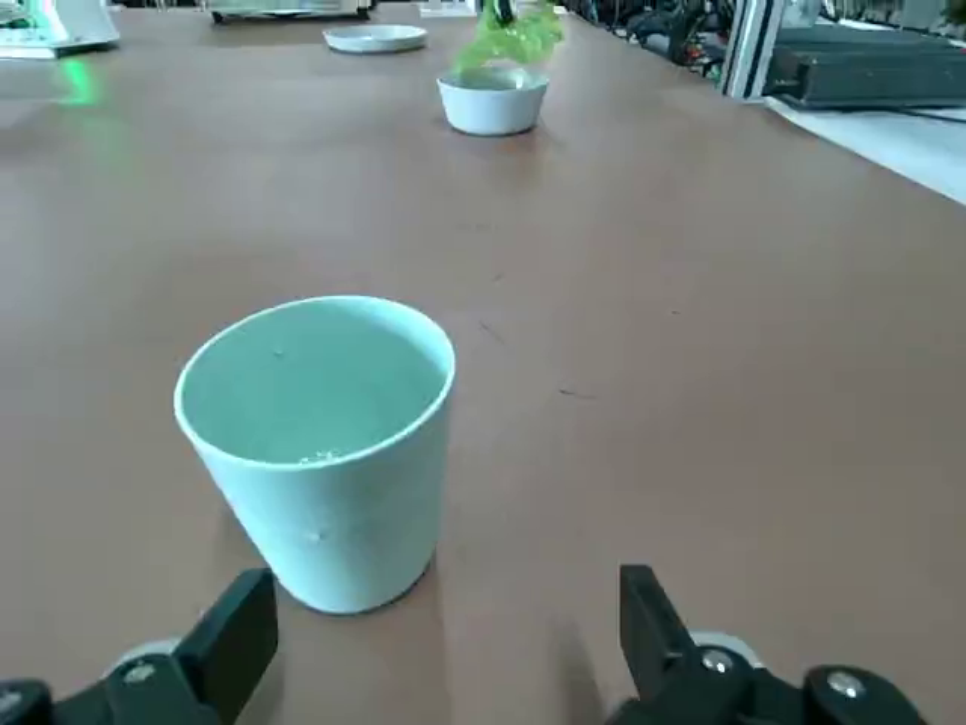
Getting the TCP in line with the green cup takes 1.2 inches to the left and 1.3 inches up.
